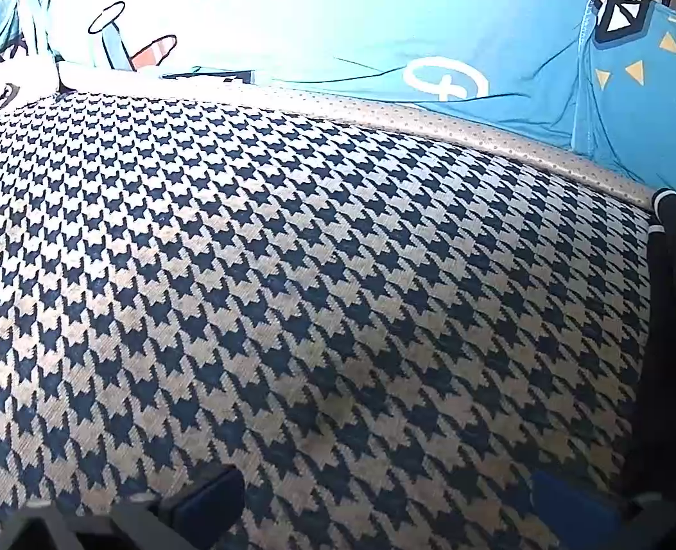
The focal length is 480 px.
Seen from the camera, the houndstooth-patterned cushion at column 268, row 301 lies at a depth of 24.7 centimetres.
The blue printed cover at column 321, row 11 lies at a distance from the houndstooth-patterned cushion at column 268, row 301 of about 31.2 centimetres.
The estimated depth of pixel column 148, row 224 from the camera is 29.4 centimetres.
